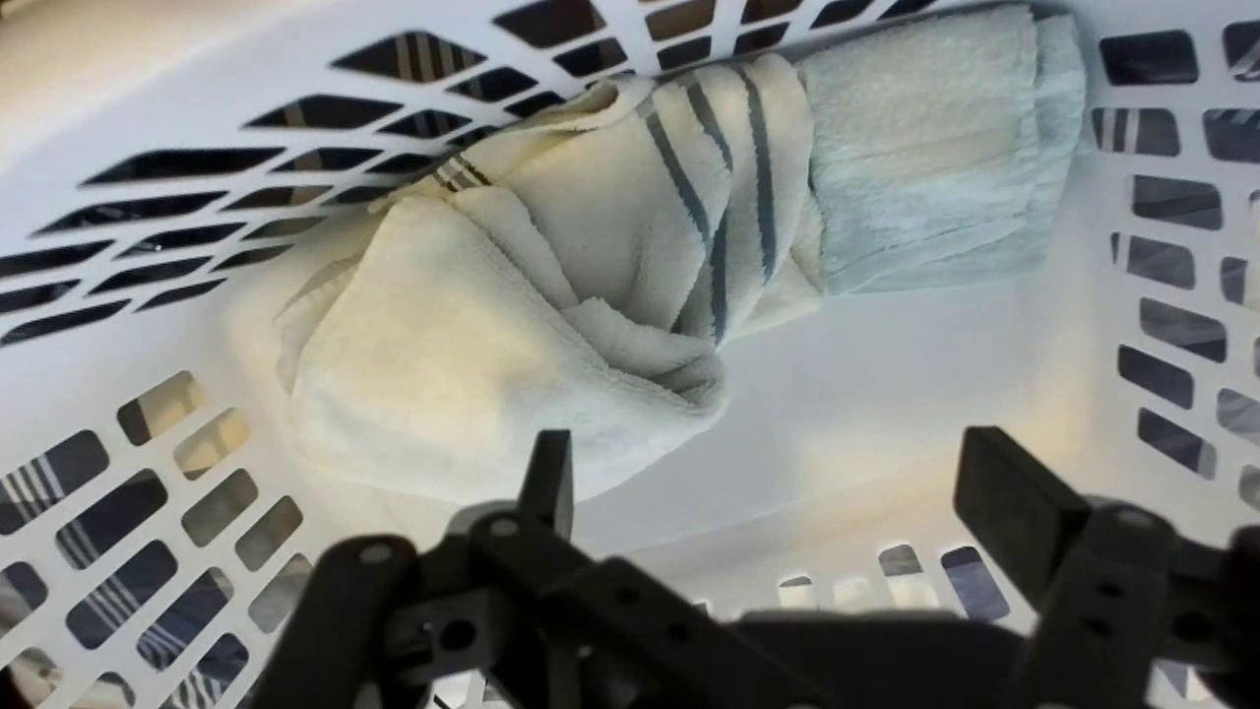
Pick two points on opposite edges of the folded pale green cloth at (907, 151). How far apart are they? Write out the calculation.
Actual span ≈ 12.8 cm
Edge pixels: (811, 159), (1079, 138)
Span in pixels = √((1079 − 811)² + (159 − 138)²) = 269 px
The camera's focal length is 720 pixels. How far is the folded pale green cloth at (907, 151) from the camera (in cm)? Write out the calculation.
Distance = focal length × actual span / span in pixels = 720 × 12.8 / 269 = 34.3 cm
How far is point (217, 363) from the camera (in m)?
0.408
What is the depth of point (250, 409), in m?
0.424
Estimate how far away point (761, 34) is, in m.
0.312
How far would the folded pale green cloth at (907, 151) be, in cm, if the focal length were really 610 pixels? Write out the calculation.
Distance = focal length × actual span / span in pixels = 610 × 12.8 / 269 = 29.0 cm
